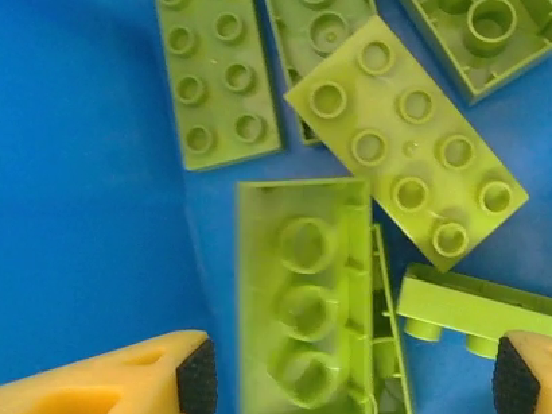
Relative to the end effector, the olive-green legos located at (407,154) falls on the right.
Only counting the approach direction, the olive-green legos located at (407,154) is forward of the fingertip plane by 5.3 centimetres.
